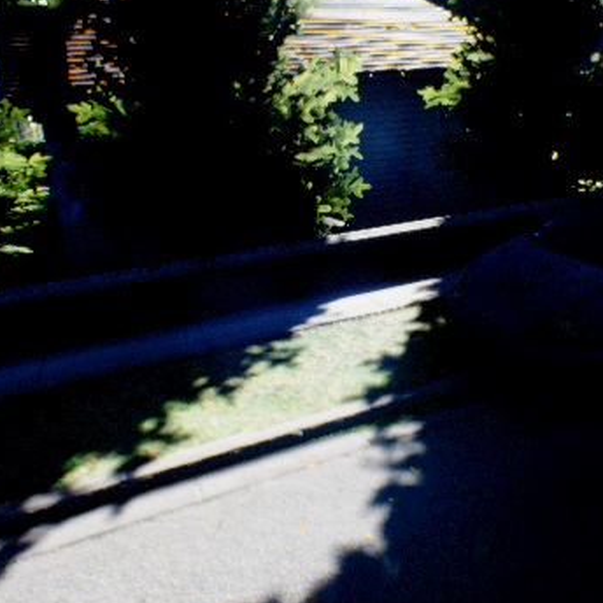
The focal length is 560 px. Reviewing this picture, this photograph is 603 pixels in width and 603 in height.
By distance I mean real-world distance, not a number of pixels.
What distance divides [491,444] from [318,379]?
70.9 inches

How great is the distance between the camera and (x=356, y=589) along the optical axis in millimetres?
3378

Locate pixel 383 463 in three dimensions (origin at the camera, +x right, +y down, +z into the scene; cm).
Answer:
(65, 120, 443)

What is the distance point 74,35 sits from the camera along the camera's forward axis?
10881 millimetres

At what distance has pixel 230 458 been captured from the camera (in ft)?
15.5

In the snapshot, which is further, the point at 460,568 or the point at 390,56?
the point at 390,56

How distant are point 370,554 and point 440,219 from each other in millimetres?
6136

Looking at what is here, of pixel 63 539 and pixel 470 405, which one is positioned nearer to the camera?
pixel 63 539

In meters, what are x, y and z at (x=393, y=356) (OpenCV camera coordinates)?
(0.98, 0.54, 5.90)

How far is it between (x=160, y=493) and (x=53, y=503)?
2.35ft

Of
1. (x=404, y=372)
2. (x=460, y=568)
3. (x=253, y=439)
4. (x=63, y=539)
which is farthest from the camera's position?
(x=404, y=372)

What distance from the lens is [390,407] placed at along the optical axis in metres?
5.06

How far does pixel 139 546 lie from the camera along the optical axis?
13.1 feet

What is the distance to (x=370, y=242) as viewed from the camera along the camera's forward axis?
8.39 metres

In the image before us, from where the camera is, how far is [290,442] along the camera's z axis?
483cm

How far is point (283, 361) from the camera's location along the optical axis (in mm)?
6118

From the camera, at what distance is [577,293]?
454cm

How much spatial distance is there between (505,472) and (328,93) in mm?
5970

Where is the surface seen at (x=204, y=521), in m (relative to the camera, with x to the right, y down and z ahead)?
(-0.63, 1.45, 4.12)

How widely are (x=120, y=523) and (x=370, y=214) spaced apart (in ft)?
31.4

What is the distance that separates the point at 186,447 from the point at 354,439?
135 centimetres

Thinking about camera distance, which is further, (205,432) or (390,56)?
(390,56)

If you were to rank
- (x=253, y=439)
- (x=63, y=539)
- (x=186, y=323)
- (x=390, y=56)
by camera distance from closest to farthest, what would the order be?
(x=63, y=539), (x=253, y=439), (x=186, y=323), (x=390, y=56)
